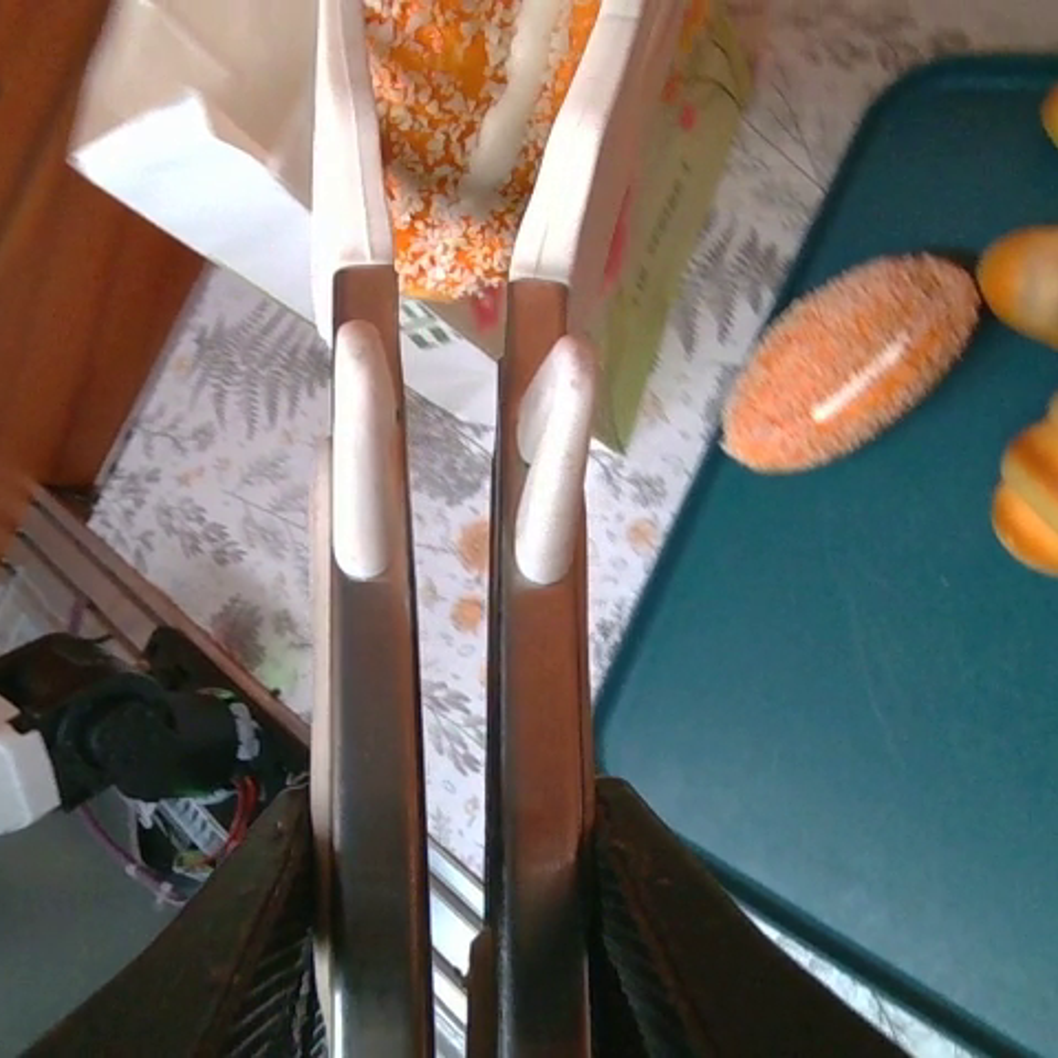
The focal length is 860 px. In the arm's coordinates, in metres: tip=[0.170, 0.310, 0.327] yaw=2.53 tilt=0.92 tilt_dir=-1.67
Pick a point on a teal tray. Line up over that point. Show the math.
Teal tray: at (876, 717)
Going straight down, the gripper lands at: (448, 824)
Offset right in the picture ≈ 0.010 m
Offset up in the picture ≈ 0.034 m
Picture right, in the arm's axes = (cos(yaw), sin(yaw)) = (cos(2.53), sin(2.53)) = (-0.819, 0.574)
Picture up, in the arm's axes = (-sin(yaw), cos(yaw)) = (-0.574, -0.819)
Move = offset right × picture right + offset up × picture up = 0.010 × (-0.819, 0.574) + 0.034 × (-0.574, -0.819) = (-0.028, -0.022) m
New position = tip + move = (0.170, 0.310) + (-0.028, -0.022) = (0.142, 0.288) m
Length of the move = √((-0.028)² + (-0.022)²) = 0.036 m
Lined up before the move (within 0.02 m)? 0.036 ≥ 0.02, so no
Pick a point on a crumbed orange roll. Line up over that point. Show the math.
Crumbed orange roll: at (474, 76)
Going straight down, the gripper lands at: (448, 824)
Offset right in the picture ≈ 0.005 m
Offset up in the picture ≈ 0.105 m
Picture right, in the arm's axes = (cos(yaw), sin(yaw)) = (cos(2.53), sin(2.53)) = (-0.819, 0.574)
Picture up, in the arm's axes = (-sin(yaw), cos(yaw)) = (-0.574, -0.819)
Move = offset right × picture right + offset up × picture up = 0.005 × (-0.819, 0.574) + 0.105 × (-0.574, -0.819) = (-0.064, -0.083) m
New position = tip + move = (0.170, 0.310) + (-0.064, -0.083) = (0.106, 0.227) m
Length of the move = √((-0.064)² + (-0.083)²) = 0.105 m
Lined up before the move (within 0.02 m)? 0.105 ≥ 0.02, so no
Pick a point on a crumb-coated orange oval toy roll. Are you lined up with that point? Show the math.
Crumb-coated orange oval toy roll: at (871, 340)
Going straight down, the gripper lands at: (448, 824)
Offset right in the picture ≈ 0.036 m
Offset up in the picture ≈ 0.174 m
Picture right, in the arm's axes = (cos(yaw), sin(yaw)) = (cos(2.53), sin(2.53)) = (-0.819, 0.574)
Picture up, in the arm's axes = (-sin(yaw), cos(yaw)) = (-0.574, -0.819)
Move = offset right × picture right + offset up × picture up = 0.036 × (-0.819, 0.574) + 0.174 × (-0.574, -0.819) = (-0.129, -0.122) m
New position = tip + move = (0.170, 0.310) + (-0.129, -0.122) = (0.041, 0.188) m
Length of the move = √((-0.129)² + (-0.122)²) = 0.178 m
Lined up (within 0.02 m)? 0.178 ≥ 0.02, so no
